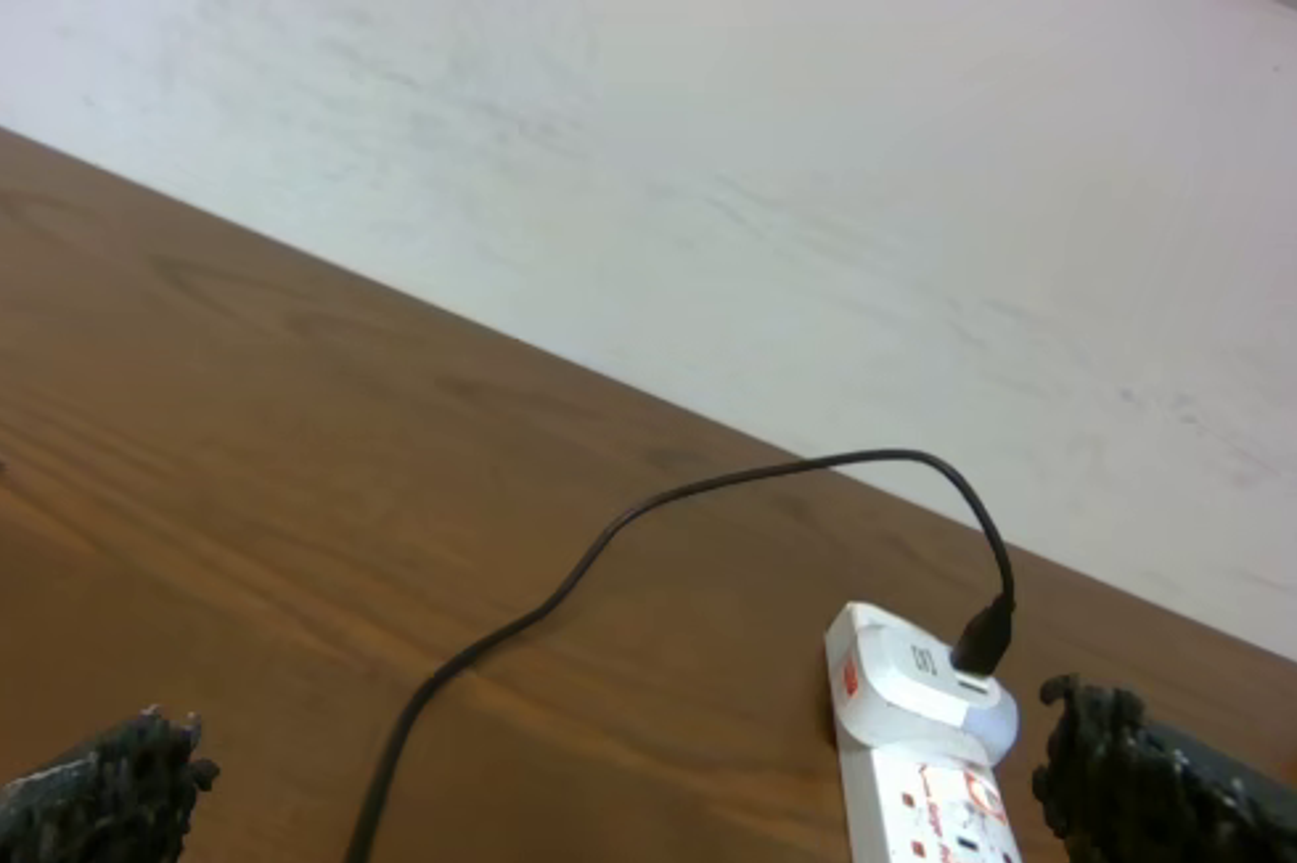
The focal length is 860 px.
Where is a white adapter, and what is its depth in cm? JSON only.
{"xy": [930, 718], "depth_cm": 33.6}
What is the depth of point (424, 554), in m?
0.385
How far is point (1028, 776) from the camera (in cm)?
39.1
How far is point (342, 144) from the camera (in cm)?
57.1
